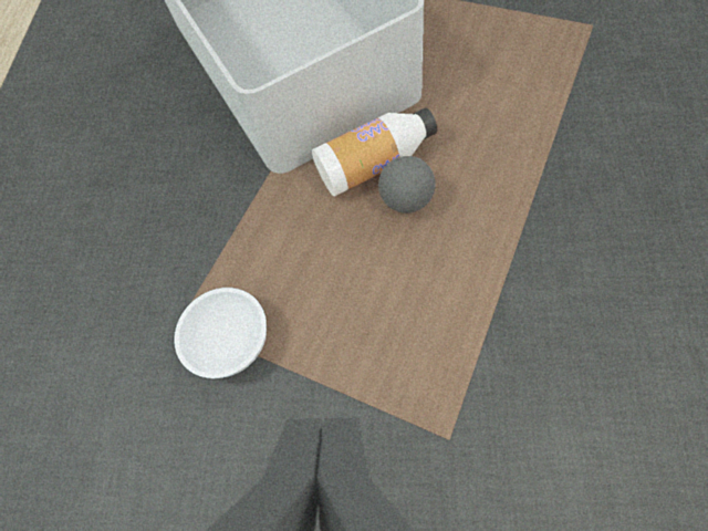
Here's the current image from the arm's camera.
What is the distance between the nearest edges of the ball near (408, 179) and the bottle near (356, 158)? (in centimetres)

0.5

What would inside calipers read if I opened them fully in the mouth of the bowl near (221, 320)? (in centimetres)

7.7

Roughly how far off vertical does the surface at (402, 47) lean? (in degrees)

0

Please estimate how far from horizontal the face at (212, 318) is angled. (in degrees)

38

